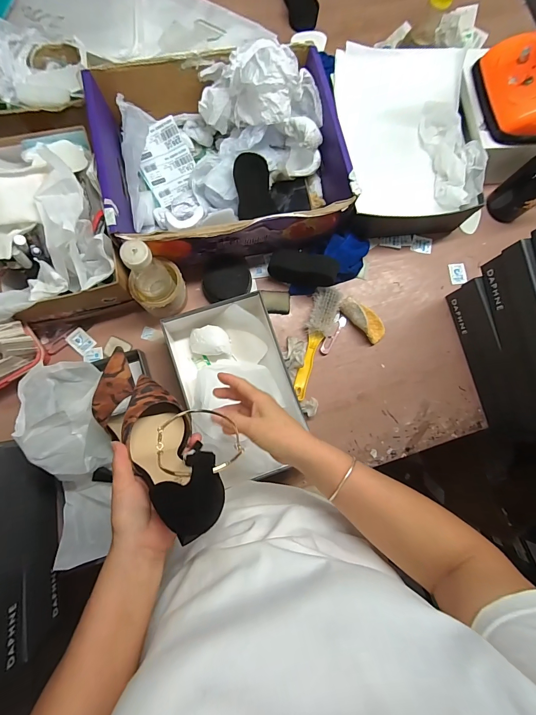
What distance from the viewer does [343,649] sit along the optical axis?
209 mm

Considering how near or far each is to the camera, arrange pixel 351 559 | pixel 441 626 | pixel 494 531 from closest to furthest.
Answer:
pixel 441 626
pixel 351 559
pixel 494 531

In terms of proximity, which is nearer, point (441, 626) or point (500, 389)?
point (441, 626)

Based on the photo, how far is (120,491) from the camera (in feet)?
1.125

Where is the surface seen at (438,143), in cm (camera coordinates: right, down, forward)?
(33.0, -41.3, 63.8)

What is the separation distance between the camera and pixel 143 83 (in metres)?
0.581

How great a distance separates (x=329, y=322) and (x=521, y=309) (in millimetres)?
299

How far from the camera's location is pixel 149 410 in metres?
0.415

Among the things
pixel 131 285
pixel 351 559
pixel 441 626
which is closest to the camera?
pixel 441 626

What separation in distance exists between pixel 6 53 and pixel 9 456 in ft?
2.215

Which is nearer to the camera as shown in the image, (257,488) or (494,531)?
(257,488)

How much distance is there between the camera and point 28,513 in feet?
1.580

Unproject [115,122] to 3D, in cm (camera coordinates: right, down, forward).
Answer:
(-27.8, -42.9, 60.1)

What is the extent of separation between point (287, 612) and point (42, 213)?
1.851 feet

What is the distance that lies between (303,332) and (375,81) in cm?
53.3

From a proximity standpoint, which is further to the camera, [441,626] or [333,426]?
[333,426]

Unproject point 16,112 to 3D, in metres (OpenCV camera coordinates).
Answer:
(-0.425, -0.414, 0.558)

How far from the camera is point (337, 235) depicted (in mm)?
642

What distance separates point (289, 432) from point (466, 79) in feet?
2.465

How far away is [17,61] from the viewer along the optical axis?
0.576 m

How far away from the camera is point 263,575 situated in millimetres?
284

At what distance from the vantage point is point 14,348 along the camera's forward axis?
0.531 m

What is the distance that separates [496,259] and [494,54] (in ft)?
1.279
